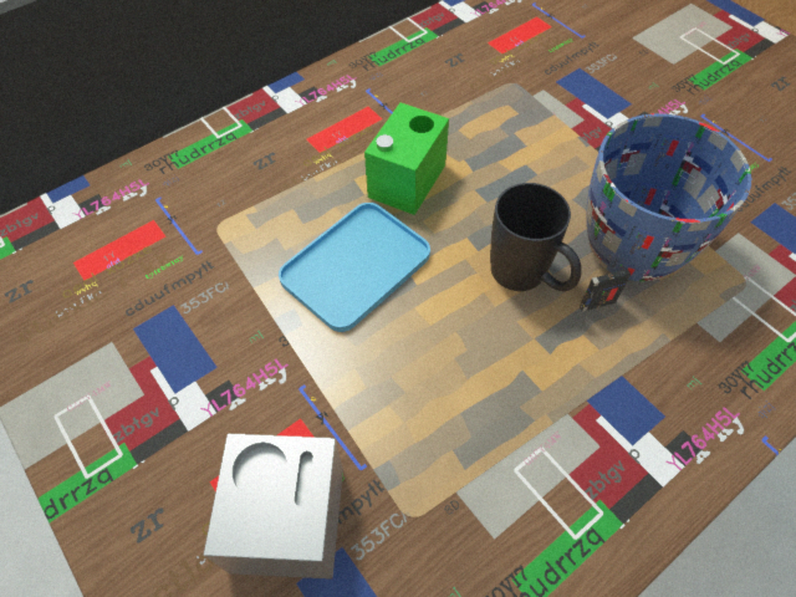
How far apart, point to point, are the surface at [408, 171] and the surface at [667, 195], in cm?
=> Roughly 28.7 cm
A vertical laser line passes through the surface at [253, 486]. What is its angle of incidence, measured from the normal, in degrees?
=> Roughly 0°
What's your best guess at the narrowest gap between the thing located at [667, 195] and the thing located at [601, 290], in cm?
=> Roughly 1.4 cm
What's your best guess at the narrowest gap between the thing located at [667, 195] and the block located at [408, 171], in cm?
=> Roughly 16.8 cm
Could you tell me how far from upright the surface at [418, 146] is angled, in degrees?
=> Roughly 90°
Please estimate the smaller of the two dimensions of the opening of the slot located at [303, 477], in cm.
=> Roughly 1.1 cm
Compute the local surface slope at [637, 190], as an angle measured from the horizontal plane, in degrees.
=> Roughly 74°
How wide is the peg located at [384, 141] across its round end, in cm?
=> Roughly 1.8 cm
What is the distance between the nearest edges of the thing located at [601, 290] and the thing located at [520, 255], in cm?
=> Roughly 1.1 cm
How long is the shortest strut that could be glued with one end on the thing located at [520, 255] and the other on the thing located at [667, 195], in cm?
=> Roughly 3.1 cm
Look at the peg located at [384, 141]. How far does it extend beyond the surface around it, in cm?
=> Roughly 0.7 cm
